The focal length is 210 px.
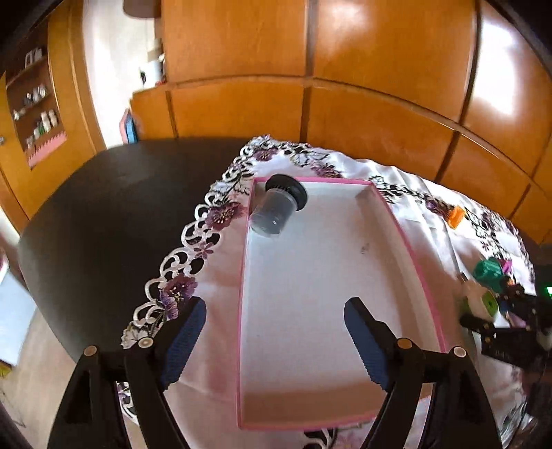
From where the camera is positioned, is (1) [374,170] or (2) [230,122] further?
(2) [230,122]

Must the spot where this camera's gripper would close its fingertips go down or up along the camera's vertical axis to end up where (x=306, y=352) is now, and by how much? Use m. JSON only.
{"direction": "down", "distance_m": 0.065}

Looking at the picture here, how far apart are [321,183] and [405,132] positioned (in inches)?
11.85

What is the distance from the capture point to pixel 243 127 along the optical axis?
0.49 m

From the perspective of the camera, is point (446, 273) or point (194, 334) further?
point (446, 273)

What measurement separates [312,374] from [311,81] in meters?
0.51

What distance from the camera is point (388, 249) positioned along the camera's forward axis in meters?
0.25

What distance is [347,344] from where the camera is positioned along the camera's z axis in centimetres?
17.4

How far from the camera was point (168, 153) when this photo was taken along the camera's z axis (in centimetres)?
45.1

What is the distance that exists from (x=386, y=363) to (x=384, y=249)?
214 millimetres

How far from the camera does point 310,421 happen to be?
0.13 metres

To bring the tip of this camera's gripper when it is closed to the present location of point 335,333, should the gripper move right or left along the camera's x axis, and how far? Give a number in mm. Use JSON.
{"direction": "right", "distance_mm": 58}

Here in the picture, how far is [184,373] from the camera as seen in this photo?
0.15 metres

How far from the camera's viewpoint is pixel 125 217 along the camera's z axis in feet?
0.98

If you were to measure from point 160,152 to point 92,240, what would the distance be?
0.30 m

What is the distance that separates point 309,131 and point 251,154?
0.543 ft

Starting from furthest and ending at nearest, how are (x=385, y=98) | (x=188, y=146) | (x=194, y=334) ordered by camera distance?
1. (x=188, y=146)
2. (x=385, y=98)
3. (x=194, y=334)

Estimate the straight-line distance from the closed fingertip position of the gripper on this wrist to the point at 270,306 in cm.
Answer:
7.6

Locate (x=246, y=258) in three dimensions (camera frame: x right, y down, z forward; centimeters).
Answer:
(-3.1, 2.0, 23.6)

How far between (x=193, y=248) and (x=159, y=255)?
49mm

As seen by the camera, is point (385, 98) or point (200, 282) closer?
point (200, 282)

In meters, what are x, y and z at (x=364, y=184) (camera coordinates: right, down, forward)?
(0.140, -0.088, 0.299)

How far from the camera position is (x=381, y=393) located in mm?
137

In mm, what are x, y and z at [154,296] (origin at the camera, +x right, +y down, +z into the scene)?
(-136, 62, 206)

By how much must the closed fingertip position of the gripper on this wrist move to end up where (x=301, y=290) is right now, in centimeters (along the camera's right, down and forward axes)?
(2.8, 1.6, 8.2)

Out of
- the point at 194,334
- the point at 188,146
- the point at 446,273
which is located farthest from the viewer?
the point at 188,146

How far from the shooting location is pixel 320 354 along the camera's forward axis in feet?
0.55
